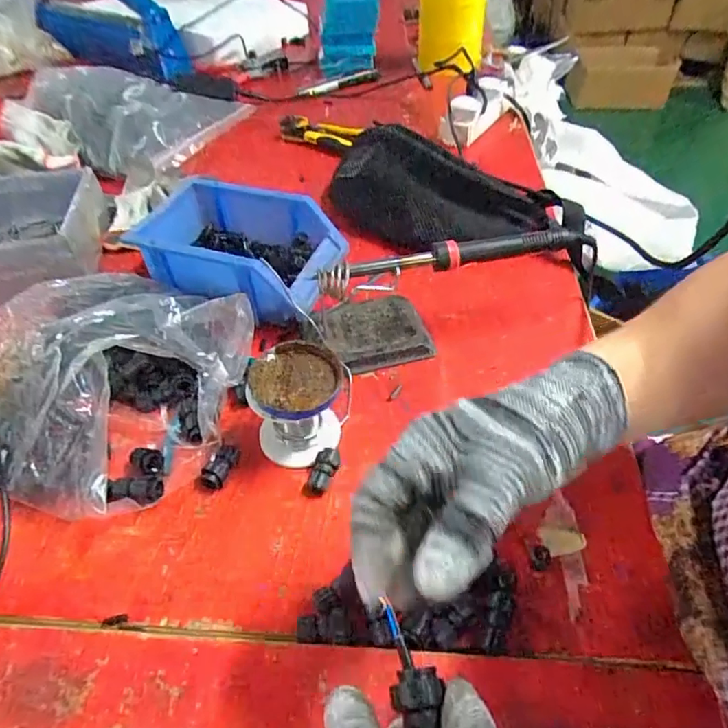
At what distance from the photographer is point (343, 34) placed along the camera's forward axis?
0.926 meters

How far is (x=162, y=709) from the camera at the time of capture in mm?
291

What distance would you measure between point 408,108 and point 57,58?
2.343 ft

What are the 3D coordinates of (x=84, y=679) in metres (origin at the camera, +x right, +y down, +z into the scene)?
(-0.162, 0.183, 0.301)

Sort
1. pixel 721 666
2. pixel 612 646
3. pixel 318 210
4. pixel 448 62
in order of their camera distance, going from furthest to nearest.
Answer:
1. pixel 448 62
2. pixel 318 210
3. pixel 612 646
4. pixel 721 666

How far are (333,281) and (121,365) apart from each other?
19.6 centimetres

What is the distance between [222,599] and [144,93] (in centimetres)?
76.8

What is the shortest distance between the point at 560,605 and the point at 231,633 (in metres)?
0.209

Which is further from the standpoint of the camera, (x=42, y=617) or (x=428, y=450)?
(x=42, y=617)

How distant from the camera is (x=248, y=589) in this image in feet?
1.134

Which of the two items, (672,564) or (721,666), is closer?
(721,666)

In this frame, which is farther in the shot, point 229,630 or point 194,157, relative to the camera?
point 194,157

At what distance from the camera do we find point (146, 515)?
37.9 cm

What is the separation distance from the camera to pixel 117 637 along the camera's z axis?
316 millimetres

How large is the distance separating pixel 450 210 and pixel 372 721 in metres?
0.515

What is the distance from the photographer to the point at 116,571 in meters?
0.354

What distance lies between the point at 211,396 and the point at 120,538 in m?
0.119

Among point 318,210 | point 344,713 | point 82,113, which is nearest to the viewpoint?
point 344,713

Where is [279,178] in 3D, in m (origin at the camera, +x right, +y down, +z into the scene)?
(-0.128, -0.281, 0.785)

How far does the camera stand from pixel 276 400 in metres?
0.366

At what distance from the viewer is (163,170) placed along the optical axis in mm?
720

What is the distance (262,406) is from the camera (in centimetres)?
36.1

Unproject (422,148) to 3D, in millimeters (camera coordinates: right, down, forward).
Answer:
(65, -241, 580)
